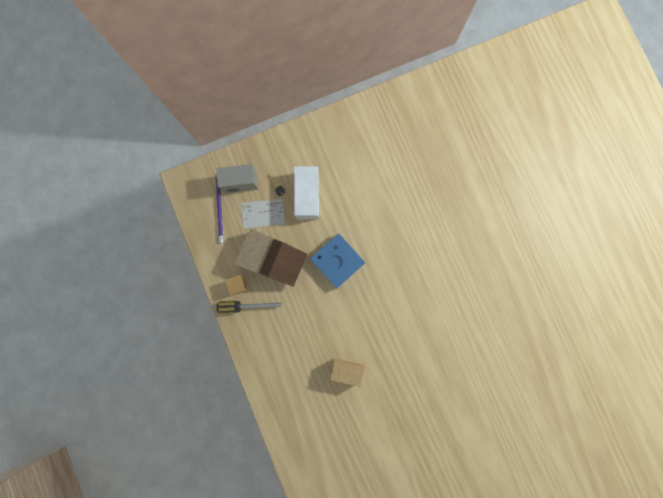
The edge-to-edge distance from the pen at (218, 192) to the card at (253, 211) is 42 millimetres.
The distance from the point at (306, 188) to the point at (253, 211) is 128 millimetres.
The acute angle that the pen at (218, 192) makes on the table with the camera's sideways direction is 86°.
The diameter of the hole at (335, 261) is 28 millimetres.
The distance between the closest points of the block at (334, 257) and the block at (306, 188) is 51 millimetres.
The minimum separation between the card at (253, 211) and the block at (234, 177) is 24 millimetres.
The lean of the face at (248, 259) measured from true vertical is 90°.
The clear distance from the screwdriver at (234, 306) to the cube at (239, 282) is 10 millimetres.
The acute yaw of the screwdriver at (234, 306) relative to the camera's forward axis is 87°.
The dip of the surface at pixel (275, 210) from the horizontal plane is 0°.
